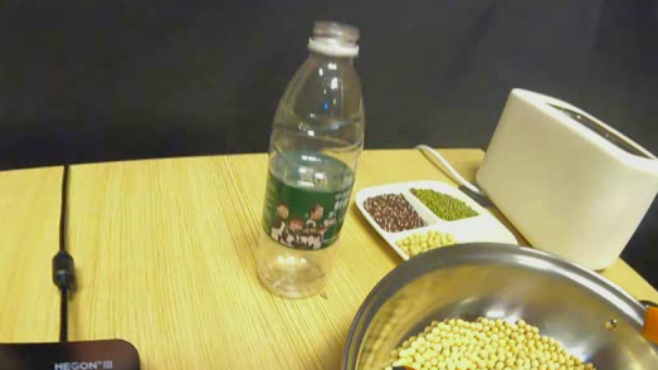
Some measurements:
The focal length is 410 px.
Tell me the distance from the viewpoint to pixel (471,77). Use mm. The camera is 680 millimeters from pixel (471,77).
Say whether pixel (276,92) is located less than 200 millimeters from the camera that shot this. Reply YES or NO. NO.
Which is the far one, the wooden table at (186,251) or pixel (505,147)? That's pixel (505,147).
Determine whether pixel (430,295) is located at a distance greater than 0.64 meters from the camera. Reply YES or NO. NO.
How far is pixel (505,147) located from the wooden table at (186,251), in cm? Straight line: 38.0 centimeters.
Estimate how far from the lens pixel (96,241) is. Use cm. Looks like 30.9 centimeters.
